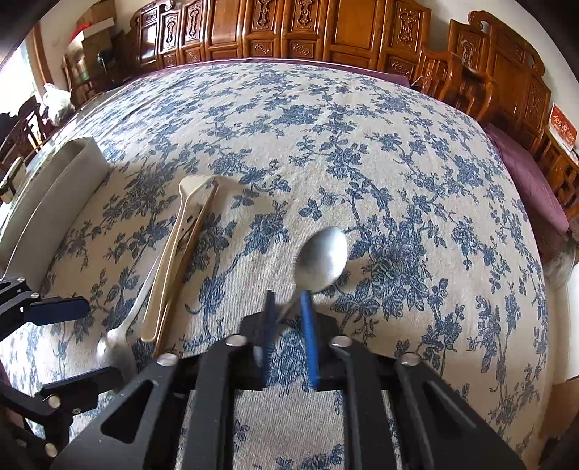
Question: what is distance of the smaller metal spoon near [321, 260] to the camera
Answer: Approximately 13.2 centimeters

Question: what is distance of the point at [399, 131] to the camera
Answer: Approximately 23.7 centimeters

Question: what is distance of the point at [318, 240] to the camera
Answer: Approximately 13.6 centimeters

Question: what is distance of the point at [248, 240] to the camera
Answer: Approximately 15.2 centimeters

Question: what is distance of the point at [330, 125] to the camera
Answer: Approximately 23.1 centimeters

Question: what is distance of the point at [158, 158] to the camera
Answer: Approximately 20.8 centimeters

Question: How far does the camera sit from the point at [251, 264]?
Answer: Approximately 14.3 centimeters

